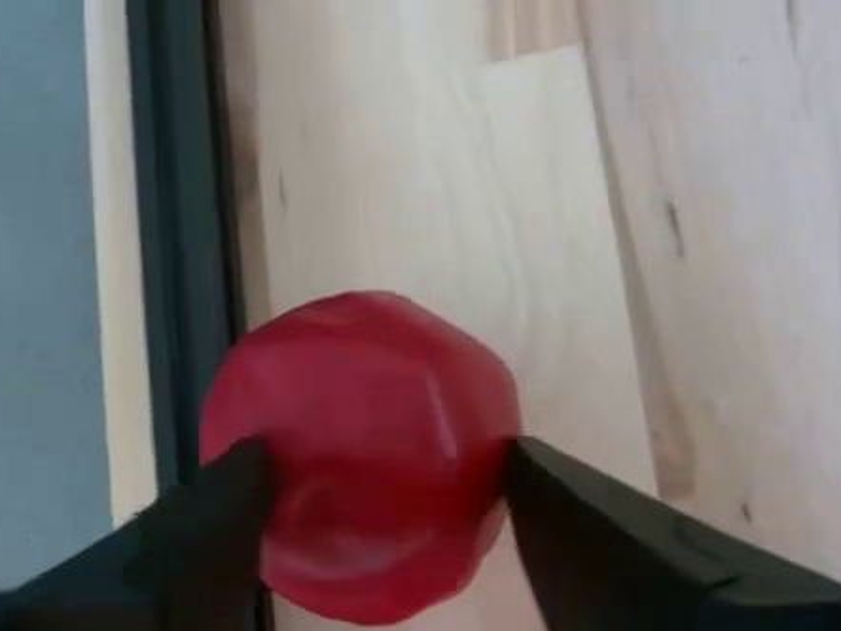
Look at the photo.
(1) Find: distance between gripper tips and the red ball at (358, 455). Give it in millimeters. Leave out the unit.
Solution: 19
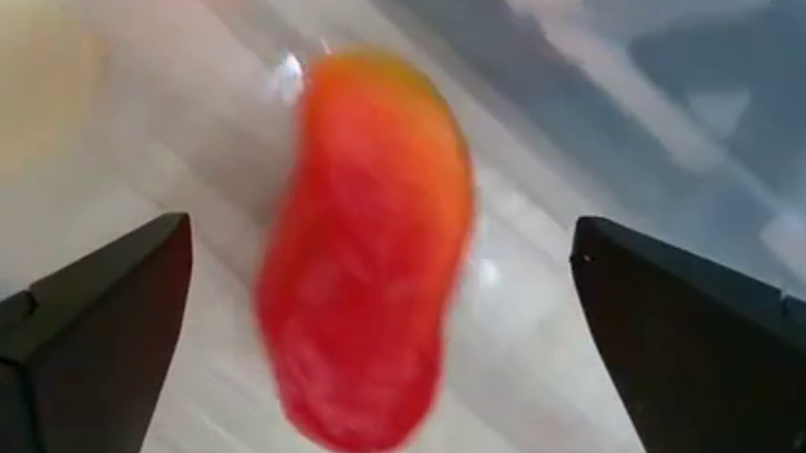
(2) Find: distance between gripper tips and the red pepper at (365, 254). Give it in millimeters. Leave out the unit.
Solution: 82
